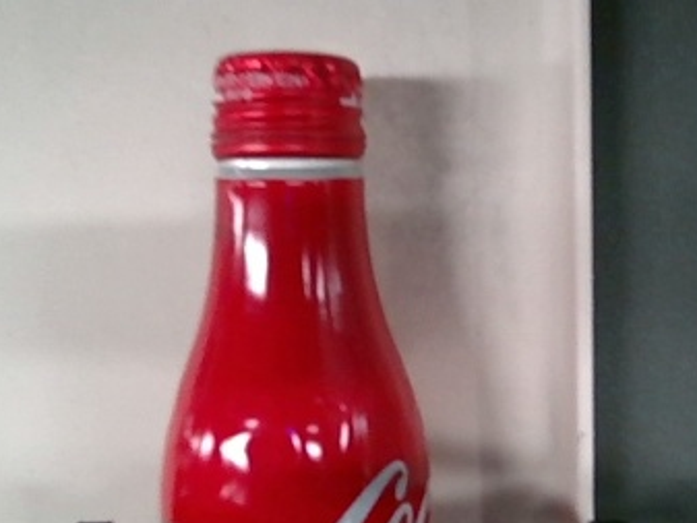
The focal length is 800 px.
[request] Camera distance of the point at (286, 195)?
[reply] 14.2 cm.
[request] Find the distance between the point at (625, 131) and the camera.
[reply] 16.9 cm.
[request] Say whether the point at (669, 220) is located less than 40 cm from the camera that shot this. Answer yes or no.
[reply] Yes.
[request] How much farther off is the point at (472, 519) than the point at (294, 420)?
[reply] 4.6 cm.
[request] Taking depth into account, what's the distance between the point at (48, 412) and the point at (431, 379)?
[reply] 10.0 cm.
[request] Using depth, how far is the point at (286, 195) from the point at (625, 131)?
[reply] 7.7 cm.
